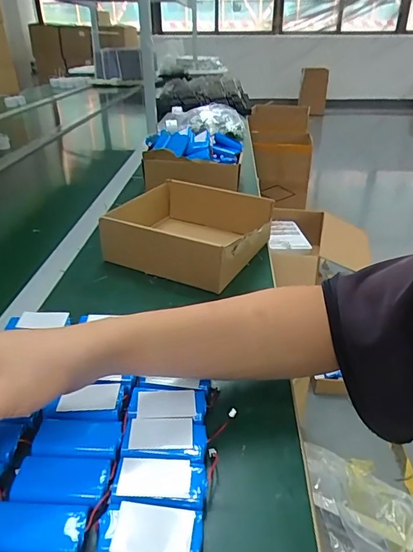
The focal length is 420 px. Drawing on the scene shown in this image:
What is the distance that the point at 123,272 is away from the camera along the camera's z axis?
1.985ft

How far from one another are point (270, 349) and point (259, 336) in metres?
0.016

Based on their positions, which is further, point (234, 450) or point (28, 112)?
point (28, 112)

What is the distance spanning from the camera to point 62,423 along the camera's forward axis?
0.352 meters

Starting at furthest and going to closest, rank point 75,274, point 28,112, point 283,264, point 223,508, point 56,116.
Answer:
point 56,116
point 28,112
point 283,264
point 75,274
point 223,508

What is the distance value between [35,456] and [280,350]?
0.702ft

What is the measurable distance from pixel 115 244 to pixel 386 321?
0.391 metres

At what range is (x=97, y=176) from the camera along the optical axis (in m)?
1.242

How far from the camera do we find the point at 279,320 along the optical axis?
367 millimetres

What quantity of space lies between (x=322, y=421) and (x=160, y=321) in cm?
90.6

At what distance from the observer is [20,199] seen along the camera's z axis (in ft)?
4.095

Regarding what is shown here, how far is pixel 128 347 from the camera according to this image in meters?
0.323

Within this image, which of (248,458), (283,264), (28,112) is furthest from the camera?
(28,112)

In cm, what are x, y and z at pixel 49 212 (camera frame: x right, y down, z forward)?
(-50.9, -20.6, 136.8)

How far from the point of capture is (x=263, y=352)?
362 millimetres

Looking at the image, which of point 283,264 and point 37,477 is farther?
point 283,264

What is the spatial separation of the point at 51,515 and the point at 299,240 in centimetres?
149.2

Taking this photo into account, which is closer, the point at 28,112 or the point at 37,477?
the point at 37,477

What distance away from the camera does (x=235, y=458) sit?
0.346m

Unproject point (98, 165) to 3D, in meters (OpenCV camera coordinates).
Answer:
(-0.310, -0.318, 1.222)

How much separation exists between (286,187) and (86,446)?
2038 millimetres

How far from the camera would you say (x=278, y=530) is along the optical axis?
0.979 ft

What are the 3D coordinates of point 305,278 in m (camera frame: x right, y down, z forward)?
(0.375, 0.009, 1.593)
